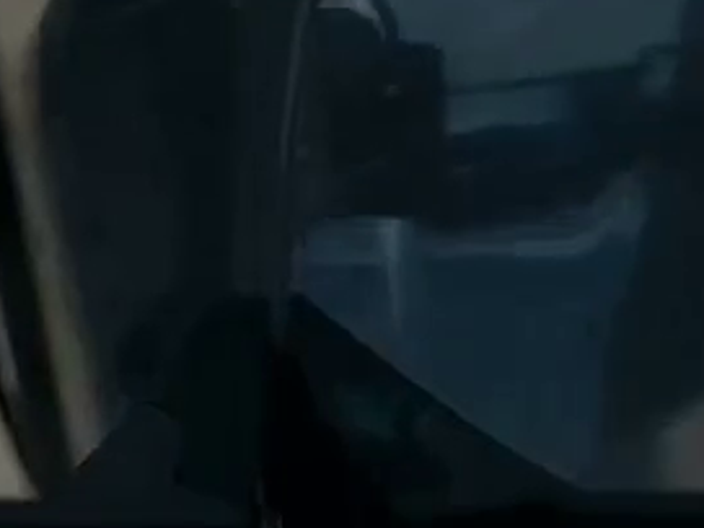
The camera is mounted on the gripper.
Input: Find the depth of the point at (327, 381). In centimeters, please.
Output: Around 8.0cm.
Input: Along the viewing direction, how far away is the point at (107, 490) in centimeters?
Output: Around 5.7cm.
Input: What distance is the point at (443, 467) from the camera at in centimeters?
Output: Around 6.7cm.
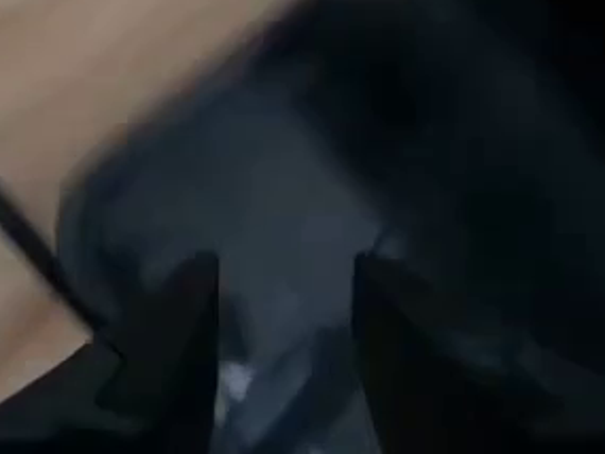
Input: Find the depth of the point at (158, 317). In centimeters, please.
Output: Around 8.0cm.
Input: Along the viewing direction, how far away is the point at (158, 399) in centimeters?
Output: Around 6.2cm.
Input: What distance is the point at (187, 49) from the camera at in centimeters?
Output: Around 44.4cm.
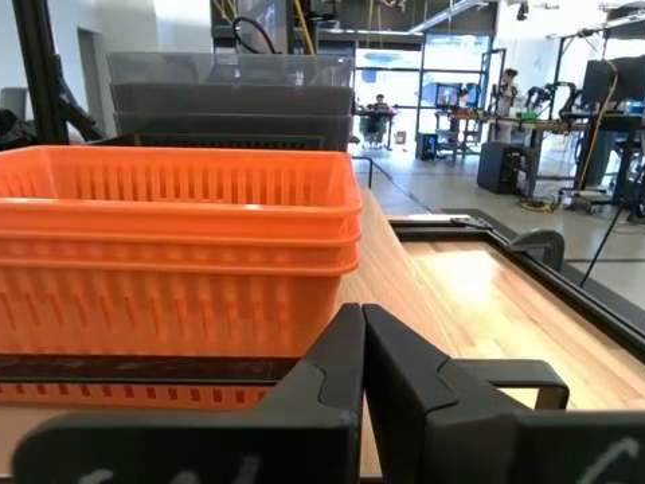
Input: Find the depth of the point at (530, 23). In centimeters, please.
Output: Around 526.9cm.
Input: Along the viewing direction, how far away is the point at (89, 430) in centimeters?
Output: Around 3.6cm.
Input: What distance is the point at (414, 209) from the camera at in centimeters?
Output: Around 447.0cm.
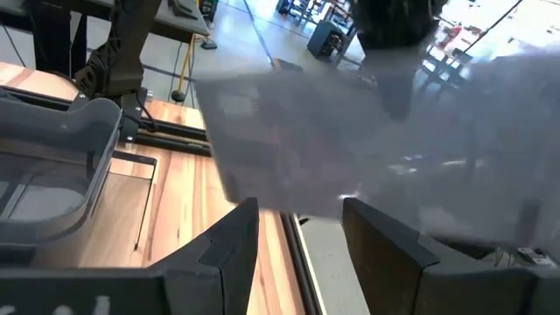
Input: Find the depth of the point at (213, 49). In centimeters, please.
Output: Around 379.6cm.
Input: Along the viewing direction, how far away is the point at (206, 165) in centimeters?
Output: Around 63.7cm.
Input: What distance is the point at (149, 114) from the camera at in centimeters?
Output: Around 65.7cm.
